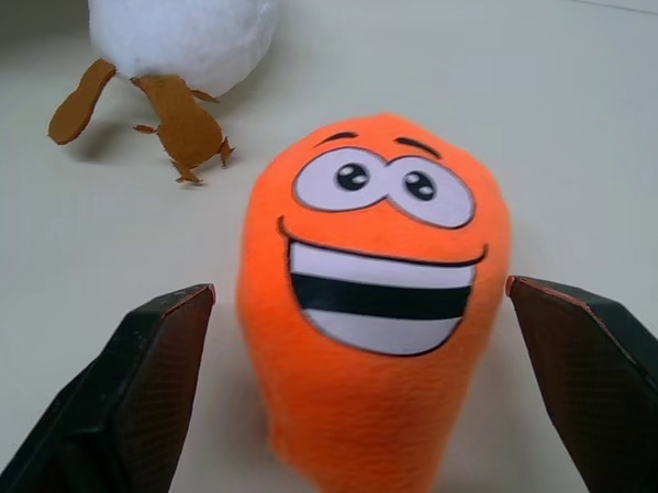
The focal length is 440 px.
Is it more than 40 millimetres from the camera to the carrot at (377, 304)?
Yes.

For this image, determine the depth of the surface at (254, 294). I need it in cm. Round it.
9 centimetres.

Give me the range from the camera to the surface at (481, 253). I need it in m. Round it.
0.10 metres.

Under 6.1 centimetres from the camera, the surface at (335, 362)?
No.

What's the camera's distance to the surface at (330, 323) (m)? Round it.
0.08 metres.

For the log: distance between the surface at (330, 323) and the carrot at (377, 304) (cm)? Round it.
1 centimetre.

